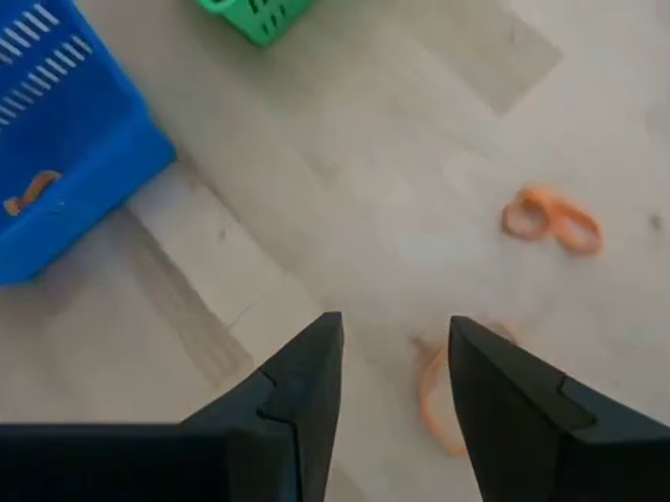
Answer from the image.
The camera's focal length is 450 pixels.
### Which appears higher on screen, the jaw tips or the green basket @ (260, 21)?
The green basket @ (260, 21) is higher in the picture.

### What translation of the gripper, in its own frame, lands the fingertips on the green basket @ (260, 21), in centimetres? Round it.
The fingertips will meet the green basket @ (260, 21) after a gripper-frame move of 6 cm to the left, 9 cm up and 17 cm forward.

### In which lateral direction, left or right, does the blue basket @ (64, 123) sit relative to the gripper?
The lateral correction needed for the blue basket @ (64, 123) is to the left.

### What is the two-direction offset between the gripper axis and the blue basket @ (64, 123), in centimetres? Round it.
To line the gripper up with the blue basket @ (64, 123) in its own frame, it should move 19 cm to the left and 3 cm up.

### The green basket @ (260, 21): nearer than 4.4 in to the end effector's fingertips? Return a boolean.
false

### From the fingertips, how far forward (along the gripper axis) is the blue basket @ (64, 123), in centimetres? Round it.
Ignoring sideways offset, the blue basket @ (64, 123) is ahead of the fingertips along the gripper's axis by 20 cm.

